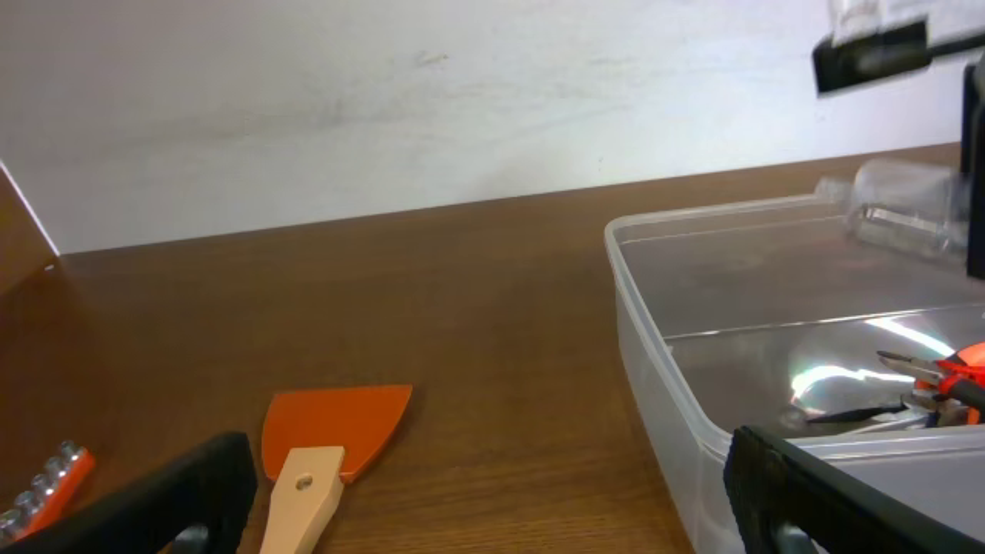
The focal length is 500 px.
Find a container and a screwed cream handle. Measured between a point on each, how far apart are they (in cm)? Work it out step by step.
Container: at (764, 302), depth ≈ 35.3 cm
Screwed cream handle: at (305, 494), depth ≈ 27.0 cm
Gap across the image ≈ 31.1 cm
Depth gap = 35.3 - 27.0 = 8.3 cm
Distance = √(gap across the image² + depth gap²) = √(31.1² + 8.3²) = 32.2 cm
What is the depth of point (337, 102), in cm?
55.5
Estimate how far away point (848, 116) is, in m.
0.585
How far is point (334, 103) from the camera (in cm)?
55.6
